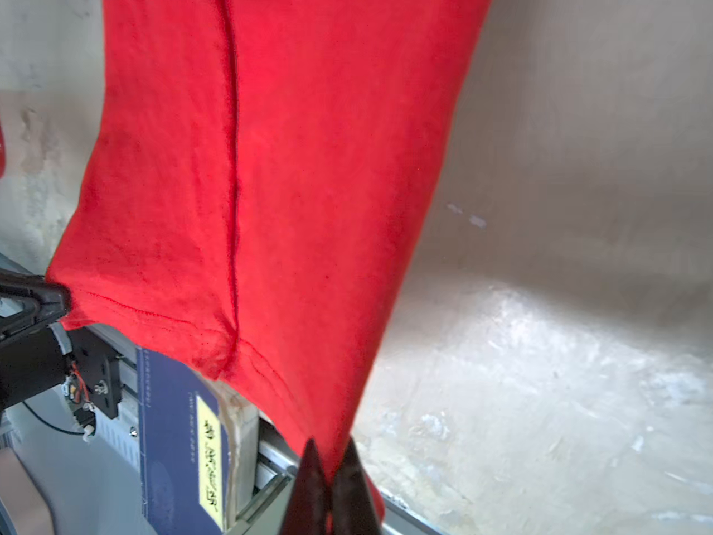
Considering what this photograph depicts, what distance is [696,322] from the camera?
120 mm

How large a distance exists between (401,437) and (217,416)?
114mm

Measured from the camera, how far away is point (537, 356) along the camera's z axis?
146mm

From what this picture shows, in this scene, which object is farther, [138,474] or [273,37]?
[138,474]

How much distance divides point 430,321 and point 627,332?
0.07m

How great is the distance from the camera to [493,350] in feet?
0.50

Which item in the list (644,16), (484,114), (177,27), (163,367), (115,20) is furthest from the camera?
(163,367)

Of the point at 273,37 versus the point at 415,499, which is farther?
the point at 415,499

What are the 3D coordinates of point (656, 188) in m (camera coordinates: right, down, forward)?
(0.086, -0.022, 0.115)

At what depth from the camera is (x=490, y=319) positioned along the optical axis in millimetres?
151

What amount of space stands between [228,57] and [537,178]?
13.9cm

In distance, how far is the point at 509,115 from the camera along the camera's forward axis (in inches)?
5.04

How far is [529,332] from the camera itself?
0.14 meters

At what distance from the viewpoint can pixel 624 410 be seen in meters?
0.14

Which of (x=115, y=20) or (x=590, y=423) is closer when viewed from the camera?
(x=590, y=423)

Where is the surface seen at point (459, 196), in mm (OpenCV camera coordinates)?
(38, -26, 144)

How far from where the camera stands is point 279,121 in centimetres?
15.8

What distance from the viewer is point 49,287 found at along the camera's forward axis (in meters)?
0.20

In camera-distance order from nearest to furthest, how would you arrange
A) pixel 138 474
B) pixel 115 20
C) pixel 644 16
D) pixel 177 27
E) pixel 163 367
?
1. pixel 644 16
2. pixel 177 27
3. pixel 115 20
4. pixel 163 367
5. pixel 138 474

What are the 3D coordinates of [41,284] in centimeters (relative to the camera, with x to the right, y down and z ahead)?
(-17.7, 0.9, 19.7)

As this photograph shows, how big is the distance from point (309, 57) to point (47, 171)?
32.5 cm

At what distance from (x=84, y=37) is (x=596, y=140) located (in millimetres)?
313
